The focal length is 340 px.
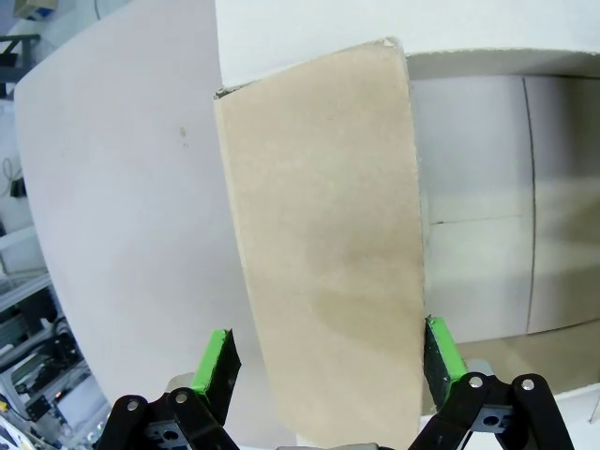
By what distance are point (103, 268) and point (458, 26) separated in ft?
1.47

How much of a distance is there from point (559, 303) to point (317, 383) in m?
0.26

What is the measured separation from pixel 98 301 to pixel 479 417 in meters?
0.47

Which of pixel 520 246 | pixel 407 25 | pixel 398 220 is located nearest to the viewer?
pixel 398 220

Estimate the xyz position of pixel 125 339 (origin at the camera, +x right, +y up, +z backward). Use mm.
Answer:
(-247, -154, -419)

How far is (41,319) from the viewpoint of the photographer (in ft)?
4.63

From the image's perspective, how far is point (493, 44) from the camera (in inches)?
5.77

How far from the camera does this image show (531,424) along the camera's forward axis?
2.65 inches

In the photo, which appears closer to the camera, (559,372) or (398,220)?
(398,220)

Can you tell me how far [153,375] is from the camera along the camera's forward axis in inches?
16.79

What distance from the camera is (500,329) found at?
0.939 feet

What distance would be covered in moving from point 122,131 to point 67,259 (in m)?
0.22

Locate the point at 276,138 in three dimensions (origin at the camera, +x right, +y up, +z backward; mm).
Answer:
(-10, 39, -142)

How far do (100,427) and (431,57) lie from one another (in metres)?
2.33

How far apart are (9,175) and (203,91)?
2548mm

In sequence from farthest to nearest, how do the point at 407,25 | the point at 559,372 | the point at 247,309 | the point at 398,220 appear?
the point at 247,309
the point at 559,372
the point at 407,25
the point at 398,220

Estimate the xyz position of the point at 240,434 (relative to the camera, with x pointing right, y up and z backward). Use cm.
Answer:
(-8.5, -29.1, -42.0)

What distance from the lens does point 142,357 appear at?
1.382ft

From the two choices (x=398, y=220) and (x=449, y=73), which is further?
(x=449, y=73)

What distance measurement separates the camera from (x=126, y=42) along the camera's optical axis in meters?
0.29

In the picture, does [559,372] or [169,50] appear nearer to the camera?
[559,372]

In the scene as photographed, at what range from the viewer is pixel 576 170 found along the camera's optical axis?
230 mm

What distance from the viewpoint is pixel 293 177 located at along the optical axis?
143 millimetres
